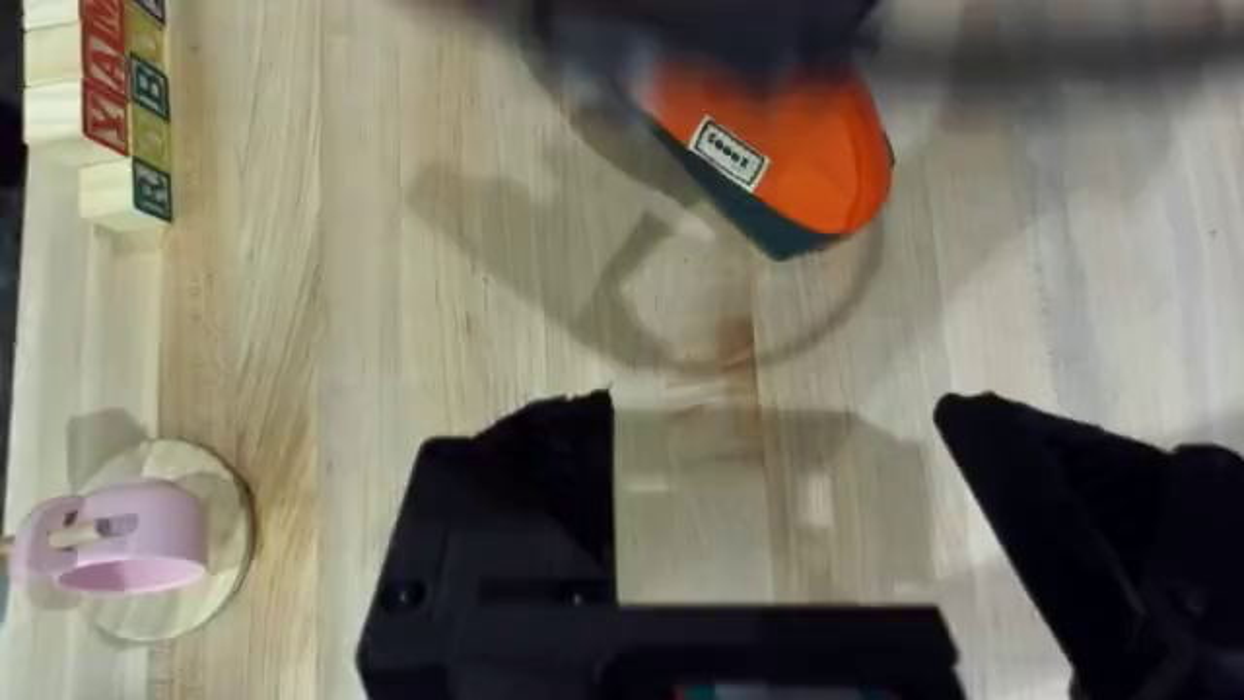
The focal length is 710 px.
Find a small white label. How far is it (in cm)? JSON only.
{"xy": [720, 146], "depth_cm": 32.1}
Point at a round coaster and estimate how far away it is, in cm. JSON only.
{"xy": [140, 619], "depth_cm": 35.8}
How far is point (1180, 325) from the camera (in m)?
0.334
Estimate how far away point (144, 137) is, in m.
0.382
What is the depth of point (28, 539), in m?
0.266
